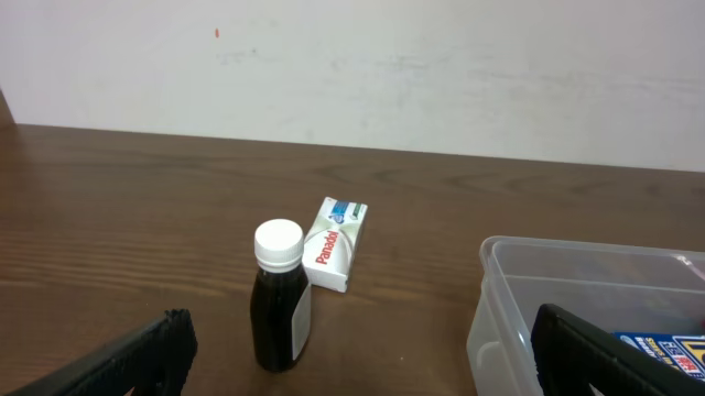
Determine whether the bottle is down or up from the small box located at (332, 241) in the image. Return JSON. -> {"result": "down"}
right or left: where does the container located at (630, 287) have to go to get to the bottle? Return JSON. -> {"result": "left"}
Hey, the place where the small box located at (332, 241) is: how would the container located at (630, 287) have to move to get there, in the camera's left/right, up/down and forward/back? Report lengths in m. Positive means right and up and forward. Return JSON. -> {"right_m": -0.229, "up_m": 0.025, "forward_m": 0.082}
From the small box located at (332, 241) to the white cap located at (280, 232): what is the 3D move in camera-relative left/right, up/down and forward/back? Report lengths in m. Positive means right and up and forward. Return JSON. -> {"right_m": -0.024, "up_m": 0.021, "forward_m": -0.127}
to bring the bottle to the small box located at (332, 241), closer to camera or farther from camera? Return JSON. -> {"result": "farther"}
